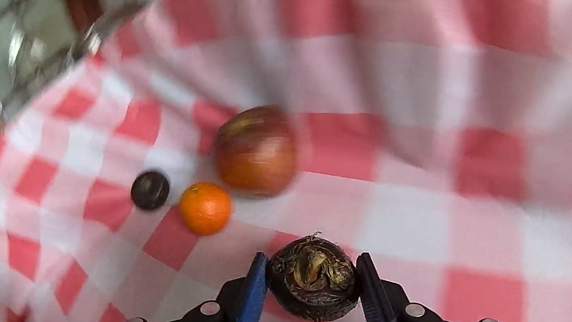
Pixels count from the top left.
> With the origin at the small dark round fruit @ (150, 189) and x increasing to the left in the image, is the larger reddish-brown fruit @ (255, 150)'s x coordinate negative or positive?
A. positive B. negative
B
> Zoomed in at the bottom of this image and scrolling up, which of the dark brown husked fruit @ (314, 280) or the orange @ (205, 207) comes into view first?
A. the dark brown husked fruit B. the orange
A
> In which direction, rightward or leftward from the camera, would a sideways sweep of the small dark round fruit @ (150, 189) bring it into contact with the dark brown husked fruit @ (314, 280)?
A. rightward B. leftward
A
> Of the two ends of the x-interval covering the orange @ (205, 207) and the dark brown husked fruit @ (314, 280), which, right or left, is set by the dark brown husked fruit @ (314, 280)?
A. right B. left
A
